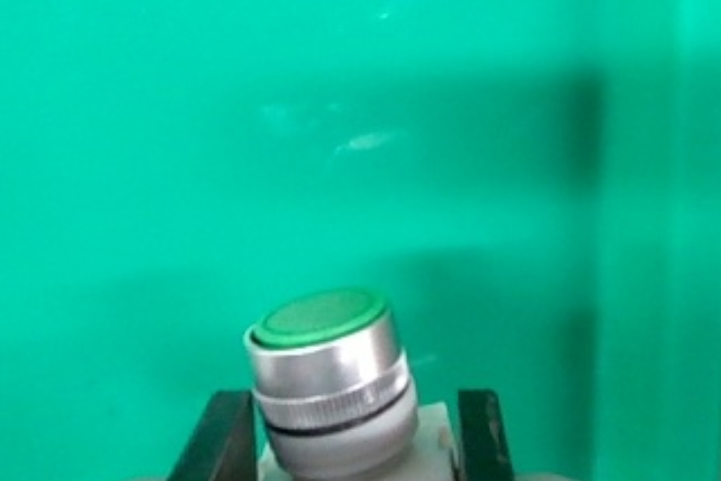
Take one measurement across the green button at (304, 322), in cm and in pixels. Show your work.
True size ~ 2.3 cm
Edge pixels: (254, 340), (381, 297)
Size in the image = sqrt((381 - 254)**2 + (340 - 297)**2) = 134 px
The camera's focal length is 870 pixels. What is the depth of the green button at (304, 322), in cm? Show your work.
Distance = focal length * true size / size in the image = 870 * 2.3 / 134 = 14.9 cm
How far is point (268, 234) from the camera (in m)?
0.224
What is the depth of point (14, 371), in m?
0.234
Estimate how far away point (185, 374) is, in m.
0.233
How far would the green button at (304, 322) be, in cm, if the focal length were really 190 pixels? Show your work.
Distance = focal length * true size / size in the image = 190 * 2.3 / 134 = 3.3 cm
